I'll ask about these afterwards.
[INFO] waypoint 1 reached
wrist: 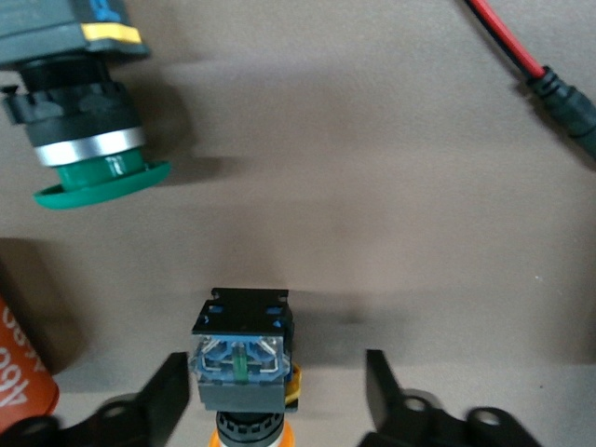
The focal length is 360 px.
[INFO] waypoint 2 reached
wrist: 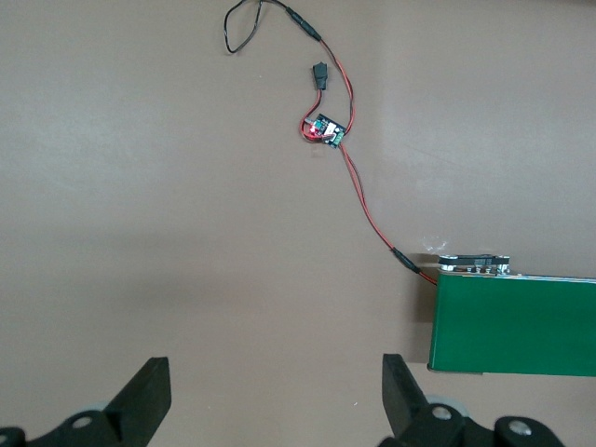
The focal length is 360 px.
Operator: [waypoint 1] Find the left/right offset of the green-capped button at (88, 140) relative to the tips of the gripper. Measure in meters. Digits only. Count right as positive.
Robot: -0.047
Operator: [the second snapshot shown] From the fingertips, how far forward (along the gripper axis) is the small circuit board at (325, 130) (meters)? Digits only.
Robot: 0.411
